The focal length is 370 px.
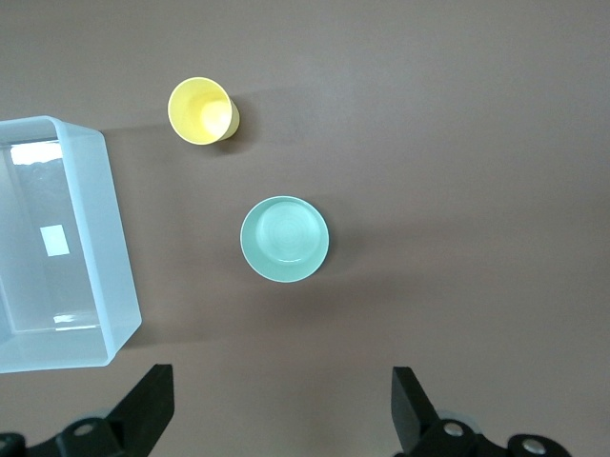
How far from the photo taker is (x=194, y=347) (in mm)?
599

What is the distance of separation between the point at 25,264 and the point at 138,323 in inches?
8.04

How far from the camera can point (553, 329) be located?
55.6cm

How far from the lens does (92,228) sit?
0.476m

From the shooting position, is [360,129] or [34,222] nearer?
[360,129]

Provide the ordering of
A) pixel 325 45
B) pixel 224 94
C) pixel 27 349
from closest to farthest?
1. pixel 224 94
2. pixel 325 45
3. pixel 27 349

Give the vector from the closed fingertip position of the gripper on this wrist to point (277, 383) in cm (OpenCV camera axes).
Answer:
(-3.9, 18.5, 44.1)

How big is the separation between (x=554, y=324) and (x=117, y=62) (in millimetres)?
739

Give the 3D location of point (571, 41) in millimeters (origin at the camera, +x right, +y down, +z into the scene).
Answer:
(335, -244, 466)

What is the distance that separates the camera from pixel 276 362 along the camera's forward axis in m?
0.597

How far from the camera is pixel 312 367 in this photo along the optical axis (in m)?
0.594

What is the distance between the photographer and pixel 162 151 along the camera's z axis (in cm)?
53.0

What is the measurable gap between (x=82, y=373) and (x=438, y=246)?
62.1 cm

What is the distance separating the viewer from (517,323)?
1.828 ft

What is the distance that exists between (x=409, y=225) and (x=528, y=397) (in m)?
0.347

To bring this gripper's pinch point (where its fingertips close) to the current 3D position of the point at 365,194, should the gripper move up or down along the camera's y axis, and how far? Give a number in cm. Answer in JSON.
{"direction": "up", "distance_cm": 11.6}

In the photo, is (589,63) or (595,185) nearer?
(589,63)

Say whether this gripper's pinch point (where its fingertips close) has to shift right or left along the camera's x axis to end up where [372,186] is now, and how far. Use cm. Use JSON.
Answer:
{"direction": "right", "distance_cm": 10.1}

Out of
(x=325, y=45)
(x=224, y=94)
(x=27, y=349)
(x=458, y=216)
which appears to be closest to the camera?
(x=224, y=94)

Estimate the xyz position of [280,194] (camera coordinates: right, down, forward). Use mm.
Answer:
(-39, -55, 534)

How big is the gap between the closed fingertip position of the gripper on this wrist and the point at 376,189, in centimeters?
39.5

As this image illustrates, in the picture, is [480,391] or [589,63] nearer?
[589,63]

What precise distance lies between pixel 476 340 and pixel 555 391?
0.518 feet

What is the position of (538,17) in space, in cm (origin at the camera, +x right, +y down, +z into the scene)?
(29.0, -27.2, 46.2)

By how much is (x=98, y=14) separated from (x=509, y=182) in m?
0.605

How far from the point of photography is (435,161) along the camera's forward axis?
20.08 inches

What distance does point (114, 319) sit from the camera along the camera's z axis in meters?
0.504
